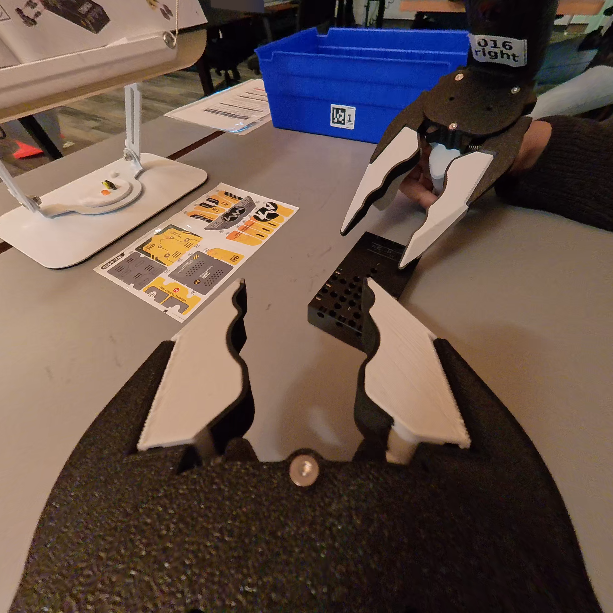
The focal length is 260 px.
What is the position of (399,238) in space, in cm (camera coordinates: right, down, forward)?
(10.0, -7.3, 27.7)

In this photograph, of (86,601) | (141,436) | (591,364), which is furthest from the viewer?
(591,364)

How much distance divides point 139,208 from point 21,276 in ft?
0.444

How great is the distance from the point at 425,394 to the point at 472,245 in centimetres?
25.5

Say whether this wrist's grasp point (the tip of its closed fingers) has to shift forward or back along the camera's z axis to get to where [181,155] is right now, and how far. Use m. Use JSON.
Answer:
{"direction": "forward", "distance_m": 0.260}

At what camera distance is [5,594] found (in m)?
0.127

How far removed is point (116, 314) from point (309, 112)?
415 millimetres

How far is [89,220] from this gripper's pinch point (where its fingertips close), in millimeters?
315

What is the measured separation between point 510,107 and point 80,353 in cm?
37.8

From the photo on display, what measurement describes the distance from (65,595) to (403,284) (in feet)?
0.703

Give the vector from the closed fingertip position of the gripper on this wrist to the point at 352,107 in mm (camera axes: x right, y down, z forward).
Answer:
(70, -287, 237)

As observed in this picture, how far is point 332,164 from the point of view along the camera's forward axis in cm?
38.0

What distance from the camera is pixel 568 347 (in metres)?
0.196

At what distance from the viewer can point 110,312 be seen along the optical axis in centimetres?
22.9

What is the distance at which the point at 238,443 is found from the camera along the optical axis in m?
0.060

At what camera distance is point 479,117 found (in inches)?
7.71

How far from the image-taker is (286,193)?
0.338 m

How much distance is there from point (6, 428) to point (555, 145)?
0.512 meters

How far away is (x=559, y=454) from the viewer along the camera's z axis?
155 millimetres

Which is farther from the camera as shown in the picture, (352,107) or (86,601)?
(352,107)

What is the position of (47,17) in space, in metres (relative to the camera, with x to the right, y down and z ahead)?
(-0.191, -0.213, 0.189)

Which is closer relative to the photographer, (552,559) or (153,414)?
(552,559)

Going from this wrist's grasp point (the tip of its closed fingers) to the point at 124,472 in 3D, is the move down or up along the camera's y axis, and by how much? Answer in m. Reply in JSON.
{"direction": "down", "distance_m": 0.050}

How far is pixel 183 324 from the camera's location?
0.720ft

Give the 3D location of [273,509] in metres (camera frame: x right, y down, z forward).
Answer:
(-0.006, 0.037, 0.046)

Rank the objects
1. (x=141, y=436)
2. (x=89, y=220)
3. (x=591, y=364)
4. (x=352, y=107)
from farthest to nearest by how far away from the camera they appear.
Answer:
(x=352, y=107), (x=89, y=220), (x=591, y=364), (x=141, y=436)

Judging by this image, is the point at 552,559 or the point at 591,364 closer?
the point at 552,559
